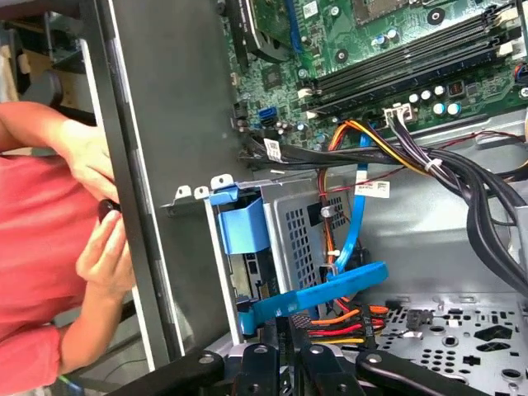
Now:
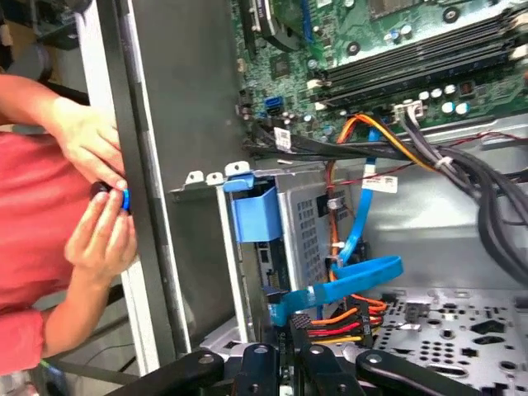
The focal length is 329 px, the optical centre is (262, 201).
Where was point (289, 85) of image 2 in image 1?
[281, 95]
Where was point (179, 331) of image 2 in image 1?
[174, 345]
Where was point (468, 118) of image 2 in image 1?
[460, 118]
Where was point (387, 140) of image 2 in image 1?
[377, 145]
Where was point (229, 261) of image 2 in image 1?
[220, 274]
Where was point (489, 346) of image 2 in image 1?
[493, 354]
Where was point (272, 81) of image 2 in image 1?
[265, 92]
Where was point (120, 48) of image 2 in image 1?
[107, 70]
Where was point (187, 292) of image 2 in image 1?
[185, 306]
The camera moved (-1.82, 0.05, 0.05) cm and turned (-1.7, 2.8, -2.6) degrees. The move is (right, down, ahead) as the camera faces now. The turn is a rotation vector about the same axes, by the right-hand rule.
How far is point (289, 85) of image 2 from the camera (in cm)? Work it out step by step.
In image 1: (281, 95)
Lens distortion: small
With the camera's turn undone = (281, 95) rotated by (1.7, -2.8, 2.6) degrees = (270, 85)
Shift in x = 270 - 289 = -19 px
Pixels from centre = 270 - 262 = 8 px
Depth = (focal length * move right - pixels from centre * move ahead) / shift = (329 * (-1.82) - 8 * 0.05) / (-19) = (-598.78 - 0.4) / (-19) = -599.18 / (-19) = 31.5 cm
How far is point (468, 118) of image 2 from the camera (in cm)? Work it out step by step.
In image 1: (460, 118)
Lens distortion: small
With the camera's turn undone = (460, 118) rotated by (1.7, -2.8, 2.6) degrees = (444, 119)
Shift in x = 444 - 468 = -24 px
Pixels from centre = 444 - 262 = 182 px
Depth = (focal length * move right - pixels from centre * move ahead) / shift = (329 * (-1.82) - 182 * 0.05) / (-24) = (-598.78 - 9.1) / (-24) = -607.88 / (-24) = 25.3 cm
